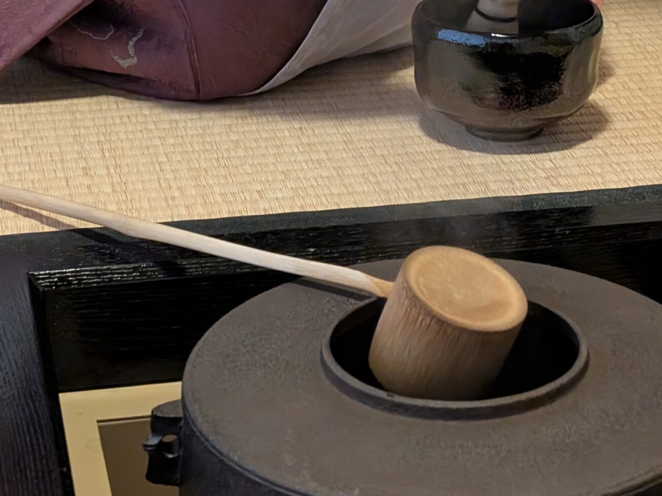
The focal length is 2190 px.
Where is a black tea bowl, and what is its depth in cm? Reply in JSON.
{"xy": [507, 63], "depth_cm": 135.3}
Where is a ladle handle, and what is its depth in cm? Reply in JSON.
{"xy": [172, 236], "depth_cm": 119.2}
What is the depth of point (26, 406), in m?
1.088
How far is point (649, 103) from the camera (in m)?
1.478
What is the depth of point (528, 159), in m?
1.384
